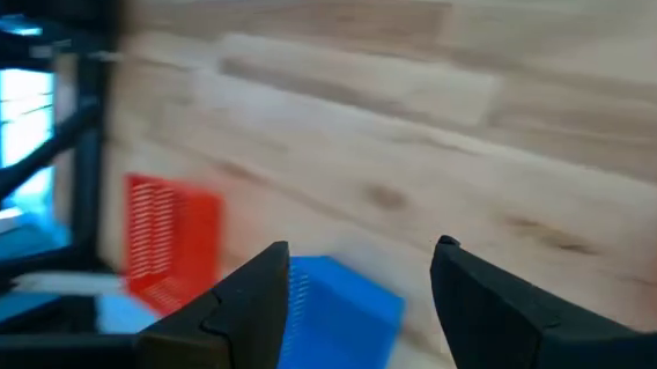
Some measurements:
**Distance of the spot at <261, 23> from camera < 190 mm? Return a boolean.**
False

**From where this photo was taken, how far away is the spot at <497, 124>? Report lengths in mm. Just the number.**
260

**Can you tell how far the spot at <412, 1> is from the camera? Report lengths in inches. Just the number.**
11.3

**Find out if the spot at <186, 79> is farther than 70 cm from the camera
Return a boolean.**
False

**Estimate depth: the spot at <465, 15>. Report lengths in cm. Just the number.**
26.6

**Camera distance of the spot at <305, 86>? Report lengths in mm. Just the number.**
348

